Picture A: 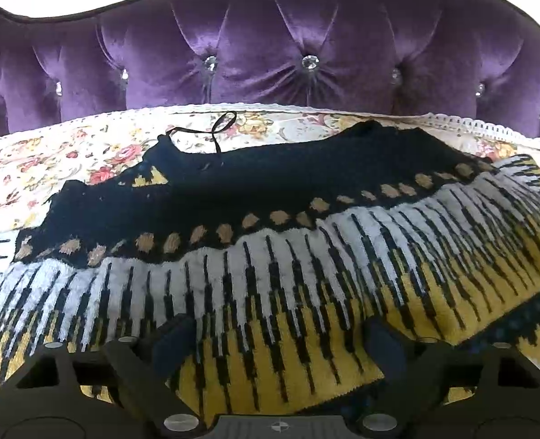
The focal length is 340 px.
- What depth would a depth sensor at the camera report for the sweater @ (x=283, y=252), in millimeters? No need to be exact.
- Estimated at 151 millimeters.
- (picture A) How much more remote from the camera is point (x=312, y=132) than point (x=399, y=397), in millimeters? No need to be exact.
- 210 millimeters, approximately.
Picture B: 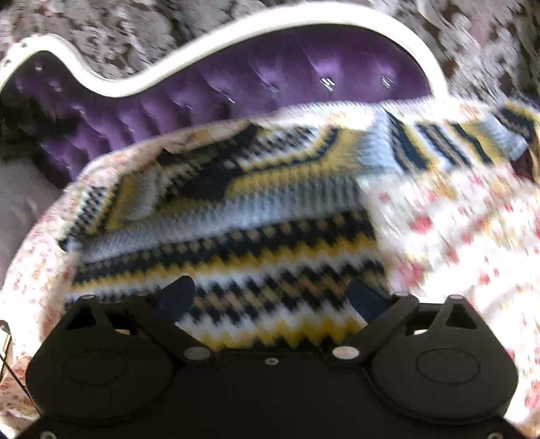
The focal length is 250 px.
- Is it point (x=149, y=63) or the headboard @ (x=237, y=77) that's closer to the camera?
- Should be the headboard @ (x=237, y=77).
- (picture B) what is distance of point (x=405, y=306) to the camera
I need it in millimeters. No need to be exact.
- I'd say 76 millimeters.
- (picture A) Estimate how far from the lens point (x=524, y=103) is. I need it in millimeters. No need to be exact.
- Maybe 269 millimeters.
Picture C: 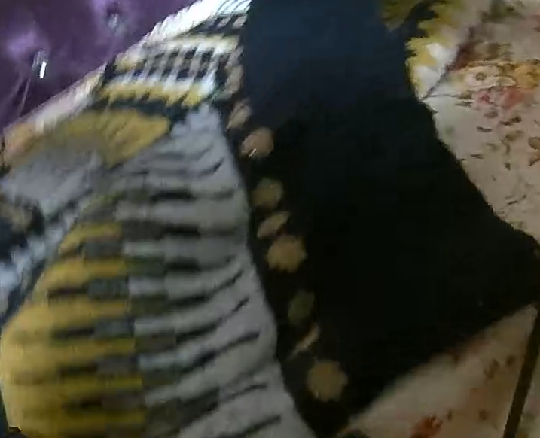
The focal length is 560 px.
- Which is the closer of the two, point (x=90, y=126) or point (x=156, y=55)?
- Looks like point (x=90, y=126).
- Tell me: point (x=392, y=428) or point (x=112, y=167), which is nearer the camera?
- Point (x=392, y=428) is closer.
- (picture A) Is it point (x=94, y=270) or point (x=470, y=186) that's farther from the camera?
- Point (x=470, y=186) is further.
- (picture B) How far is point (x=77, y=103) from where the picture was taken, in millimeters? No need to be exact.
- Maybe 463 millimeters.
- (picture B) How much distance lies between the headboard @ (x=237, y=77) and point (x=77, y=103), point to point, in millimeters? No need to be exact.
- Around 472 millimeters, point to point.
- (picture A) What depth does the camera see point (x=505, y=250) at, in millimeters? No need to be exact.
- Roughly 150 millimeters.
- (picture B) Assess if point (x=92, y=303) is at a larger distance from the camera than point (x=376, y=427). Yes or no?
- yes
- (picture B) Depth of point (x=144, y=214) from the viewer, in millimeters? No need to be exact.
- It's 306 millimeters away.
